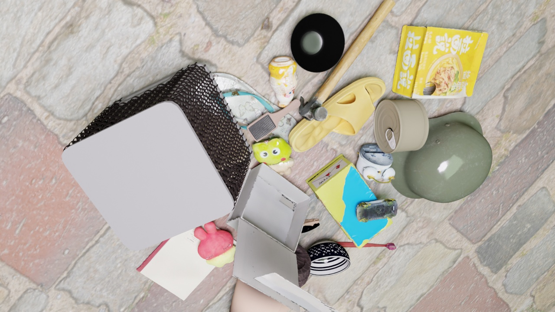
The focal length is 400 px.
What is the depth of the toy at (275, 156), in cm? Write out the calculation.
Opposite edges: (252, 151), (291, 151)
Actual size ≈ 9.3 cm
Apparent size = 291 - 252 = 39 px
Distance = focal length · actual size / apparent size = 400 · 9.3 / 39 = 95.4 cm
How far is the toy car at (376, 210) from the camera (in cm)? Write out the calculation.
Opposite edges: (356, 213), (397, 207)
Actual size ≈ 10.2 cm
Apparent size = √((397 - 356)² + (213 - 207)²) = 41 px
Distance = focal length · actual size / apparent size = 400 · 10.2 / 41 = 99.5 cm
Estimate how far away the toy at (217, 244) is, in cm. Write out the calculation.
Opposite edges: (212, 221), (212, 265)
Actual size ≈ 10.7 cm
Apparent size = 265 - 221 = 44 px
Distance = focal length · actual size / apparent size = 400 · 10.7 / 44 = 97.3 cm
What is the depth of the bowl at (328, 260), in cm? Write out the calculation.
Opposite edges: (310, 258), (349, 258)
Actual size ≈ 10.4 cm
Apparent size = 349 - 310 = 39 px
Distance = focal length · actual size / apparent size = 400 · 10.4 / 39 = 106.7 cm
